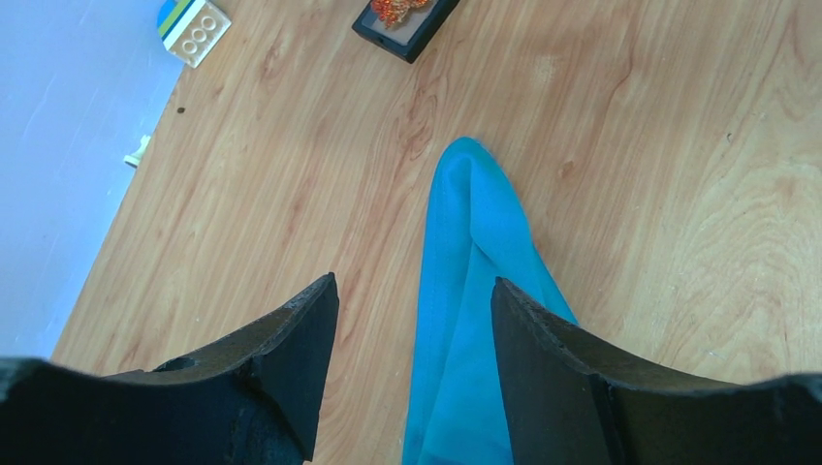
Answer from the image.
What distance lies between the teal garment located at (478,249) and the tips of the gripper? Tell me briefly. Around 7.1cm to the teal garment.
